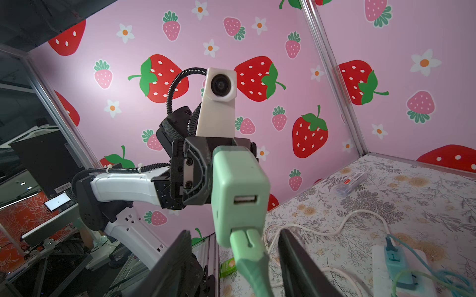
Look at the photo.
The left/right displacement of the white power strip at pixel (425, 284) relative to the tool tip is 31.2 cm to the right.
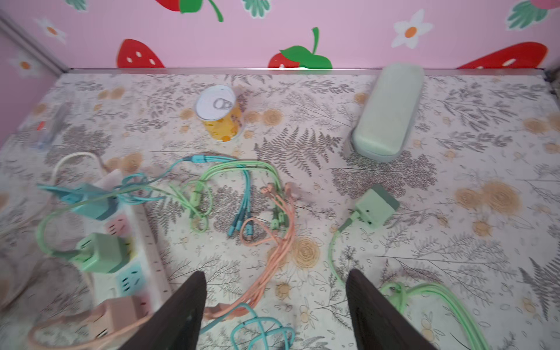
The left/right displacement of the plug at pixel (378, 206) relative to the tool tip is 14.0 cm to the right.
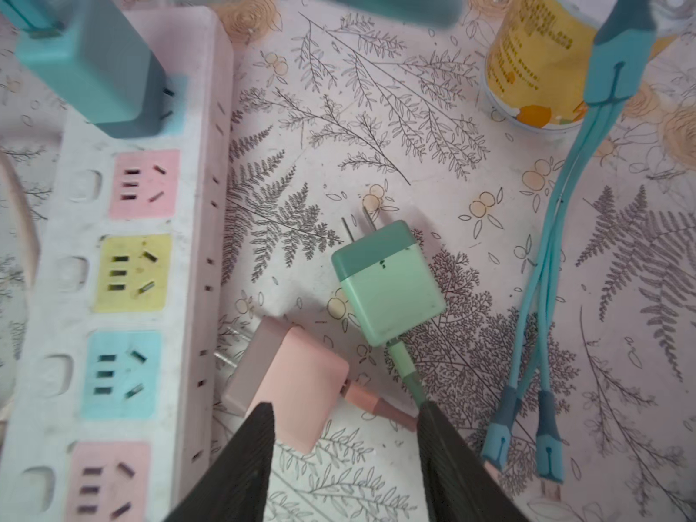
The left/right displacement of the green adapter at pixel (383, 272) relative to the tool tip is 1.9 cm to the right.
